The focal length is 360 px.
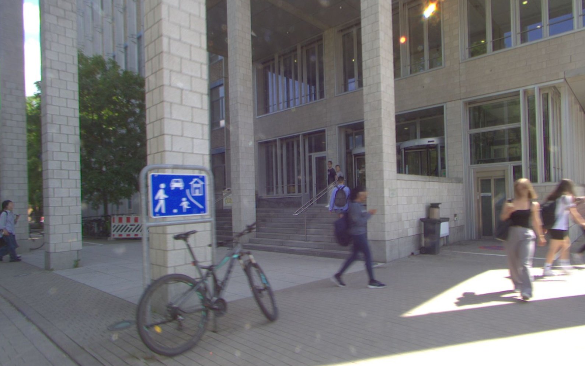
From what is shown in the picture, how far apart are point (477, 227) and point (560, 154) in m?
3.75

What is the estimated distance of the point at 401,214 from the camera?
898 centimetres

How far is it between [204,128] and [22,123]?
10.9 m

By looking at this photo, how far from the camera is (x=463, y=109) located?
12458 mm

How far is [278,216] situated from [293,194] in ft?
14.3

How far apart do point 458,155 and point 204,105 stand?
33.6 ft

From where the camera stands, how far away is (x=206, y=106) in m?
5.04

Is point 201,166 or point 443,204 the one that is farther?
point 443,204

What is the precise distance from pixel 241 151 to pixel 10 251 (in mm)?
7020

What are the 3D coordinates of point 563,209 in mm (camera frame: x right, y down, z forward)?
(4662, 431, 6098)

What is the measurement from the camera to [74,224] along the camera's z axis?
28.3ft

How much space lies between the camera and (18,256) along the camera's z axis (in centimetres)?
1024

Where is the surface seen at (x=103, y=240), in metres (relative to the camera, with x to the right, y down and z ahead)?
(-8.18, 2.41, 15.84)

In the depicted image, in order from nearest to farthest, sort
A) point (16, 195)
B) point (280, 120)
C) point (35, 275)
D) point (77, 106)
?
point (35, 275), point (77, 106), point (16, 195), point (280, 120)

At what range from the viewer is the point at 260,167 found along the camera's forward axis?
19984 mm

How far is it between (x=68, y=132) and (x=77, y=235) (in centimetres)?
232

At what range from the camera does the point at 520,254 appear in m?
5.04

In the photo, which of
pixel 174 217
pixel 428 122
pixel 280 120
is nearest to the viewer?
pixel 174 217

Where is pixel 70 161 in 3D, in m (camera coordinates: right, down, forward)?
(-5.19, -0.49, 8.63)

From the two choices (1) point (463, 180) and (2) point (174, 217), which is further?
(1) point (463, 180)

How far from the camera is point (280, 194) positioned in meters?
18.6

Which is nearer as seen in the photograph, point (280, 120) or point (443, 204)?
point (443, 204)

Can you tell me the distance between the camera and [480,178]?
12630 mm
